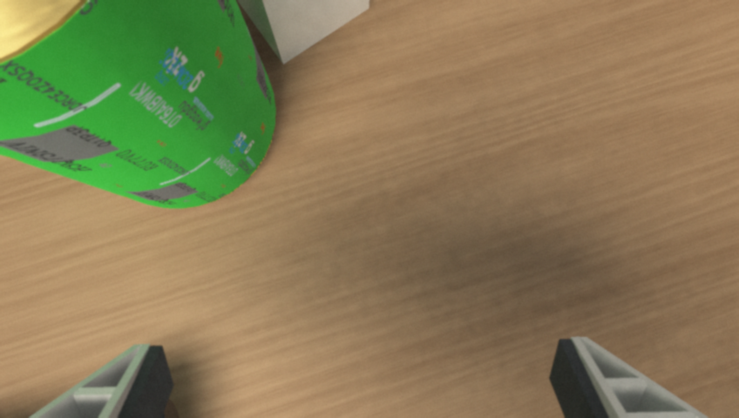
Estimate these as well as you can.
Prompt: What's the depth to the can at <135, 96> (centimetres)?
Response: That's 8.9cm.

Prompt: Need depth of the point at <691, 360> from the camera. (in centimetres)
Response: Around 17.9cm.

Prompt: Under 41cm from the camera, the point at <508, 153>? True or false?
Response: True.

Prompt: If I'm looking through this camera, how far away is the point at <478, 300> (centimetres)?
Response: Roughly 17.9cm from the viewpoint.

Prompt: What's the distance to the point at <370, 389> from the camera position (centimetres)?
Response: Close to 17.4cm.

